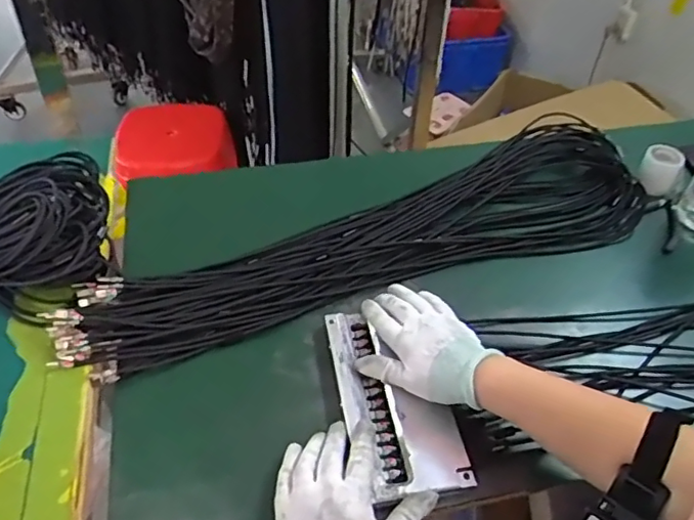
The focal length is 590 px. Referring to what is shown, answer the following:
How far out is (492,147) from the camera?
0.84 metres

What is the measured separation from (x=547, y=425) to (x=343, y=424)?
17.7 cm

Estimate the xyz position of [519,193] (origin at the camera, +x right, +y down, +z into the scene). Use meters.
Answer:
(0.231, -0.089, 0.791)

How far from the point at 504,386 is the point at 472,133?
1.47m

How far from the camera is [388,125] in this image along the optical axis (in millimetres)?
2013

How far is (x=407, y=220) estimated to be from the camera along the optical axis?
73.1cm

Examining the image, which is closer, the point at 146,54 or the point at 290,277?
the point at 290,277

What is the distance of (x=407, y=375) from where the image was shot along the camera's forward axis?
1.762 ft

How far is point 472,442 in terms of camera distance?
0.53 m

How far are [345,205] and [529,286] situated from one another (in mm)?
301

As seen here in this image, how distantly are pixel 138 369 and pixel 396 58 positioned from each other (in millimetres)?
1023

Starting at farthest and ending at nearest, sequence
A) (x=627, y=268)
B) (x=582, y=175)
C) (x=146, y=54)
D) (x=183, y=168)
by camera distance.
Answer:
(x=146, y=54), (x=183, y=168), (x=582, y=175), (x=627, y=268)

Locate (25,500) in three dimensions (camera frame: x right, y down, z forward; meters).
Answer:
(-0.262, 0.196, 0.481)

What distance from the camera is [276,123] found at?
1224 millimetres

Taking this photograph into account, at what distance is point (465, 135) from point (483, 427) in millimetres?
1423

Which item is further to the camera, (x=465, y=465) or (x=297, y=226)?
(x=297, y=226)

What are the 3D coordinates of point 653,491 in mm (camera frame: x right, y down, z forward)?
(223, 169, 430)

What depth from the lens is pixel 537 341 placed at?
62.3 cm

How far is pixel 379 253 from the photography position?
2.243ft

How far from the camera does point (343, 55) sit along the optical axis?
3.337 ft

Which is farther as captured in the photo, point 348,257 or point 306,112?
point 306,112

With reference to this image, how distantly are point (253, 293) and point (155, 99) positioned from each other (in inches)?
49.05

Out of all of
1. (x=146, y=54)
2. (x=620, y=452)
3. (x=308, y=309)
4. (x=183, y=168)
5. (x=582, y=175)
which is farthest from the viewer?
(x=146, y=54)
